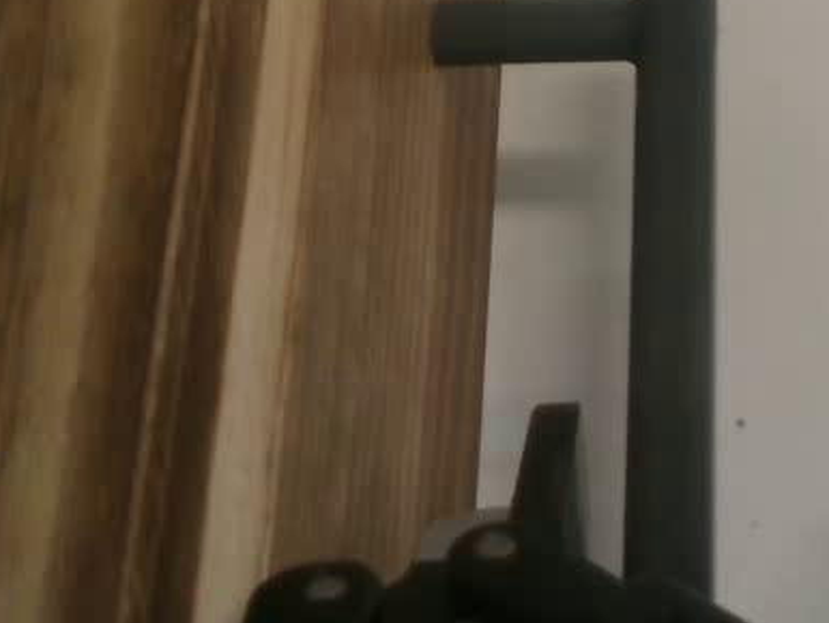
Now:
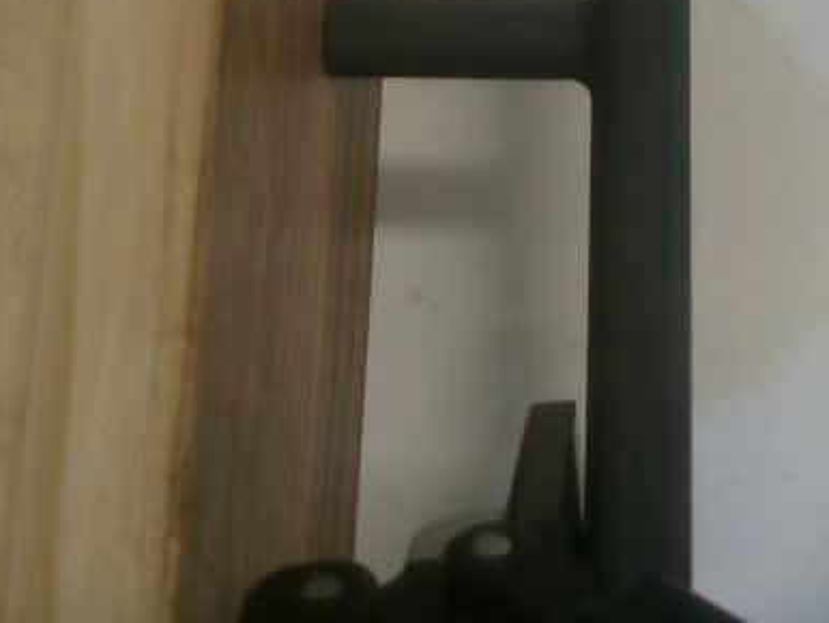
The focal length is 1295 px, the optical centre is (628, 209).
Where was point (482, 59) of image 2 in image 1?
moved
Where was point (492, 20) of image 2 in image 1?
moved
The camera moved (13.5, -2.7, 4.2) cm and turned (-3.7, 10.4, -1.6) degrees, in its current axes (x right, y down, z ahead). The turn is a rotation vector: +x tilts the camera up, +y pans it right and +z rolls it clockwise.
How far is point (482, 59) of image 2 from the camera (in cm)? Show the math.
Match in image 1: it moved, so can't triangulate
Depth by eye ≈ 17.0 cm
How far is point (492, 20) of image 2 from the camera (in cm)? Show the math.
Match in image 1: it moved, so can't triangulate
Depth by eye ≈ 16.9 cm
